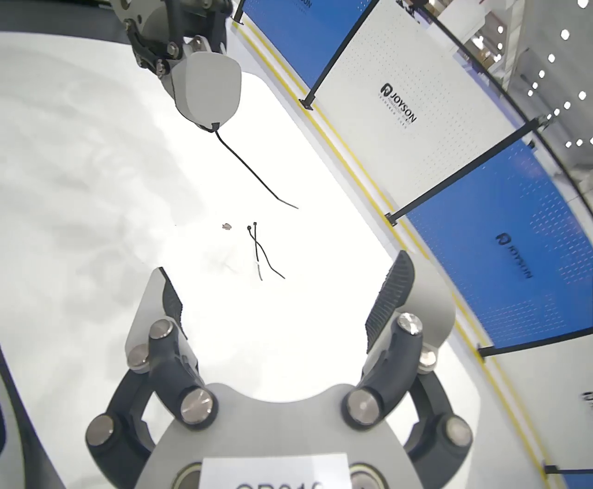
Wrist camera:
1. From where the camera stands, is pixel 471,277 or pixel 59,267 closer?
Looks like pixel 59,267.
2. How far off is pixel 487,348 from whoever took this picture?
Roughly 1787 millimetres from the viewpoint.
3. At what distance from the camera does pixel 49,327 appear?
About 176 millimetres.
4. What's the distance between pixel 49,327 and pixel 59,267?
Roughly 53 millimetres.
5. So which is further, pixel 510,226 or pixel 453,67?
I'd go with pixel 510,226.
